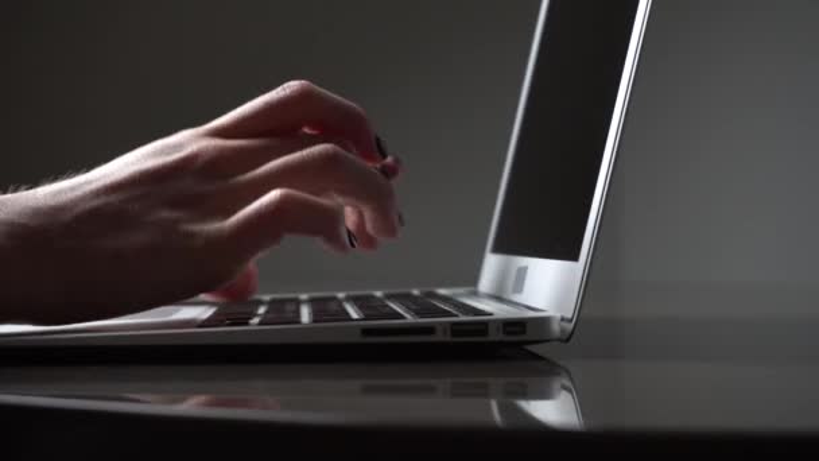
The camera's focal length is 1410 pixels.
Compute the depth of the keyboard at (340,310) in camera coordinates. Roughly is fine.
Somewhere near 0.55 meters.
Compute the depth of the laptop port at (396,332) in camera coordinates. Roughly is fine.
Somewhere near 0.47 meters.
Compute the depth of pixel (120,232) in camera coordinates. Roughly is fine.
Somewhere near 0.50 meters.
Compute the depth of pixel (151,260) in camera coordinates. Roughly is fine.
Somewhere near 0.50 meters.
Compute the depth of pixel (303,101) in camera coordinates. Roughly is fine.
Somewhere near 0.54 meters.
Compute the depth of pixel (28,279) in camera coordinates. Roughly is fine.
Somewhere near 0.49 meters.
